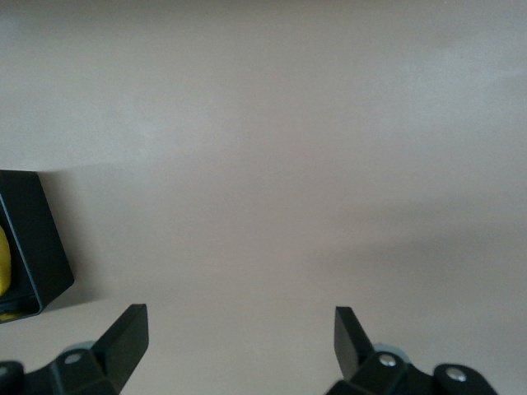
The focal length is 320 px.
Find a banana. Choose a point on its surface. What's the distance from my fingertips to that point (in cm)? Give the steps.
Where the fingertips would meet: pixel (244, 314), depth ≈ 16.4 cm
Banana: pixel (4, 246), depth ≈ 56.2 cm
Forward = object depth − fingertip depth = 56.2 − 16.4 = 39.8 cm
Right of the fingertips ≈ -45.4 cm
Down from the fingertips ≈ 2.5 cm
Distance = √(forward² + right² + down²) = √(39.8² + (-45.4)² + 2.5²) = 60.4 cm
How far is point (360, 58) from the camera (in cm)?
53.9
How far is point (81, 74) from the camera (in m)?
0.56
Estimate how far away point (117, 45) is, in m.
0.55
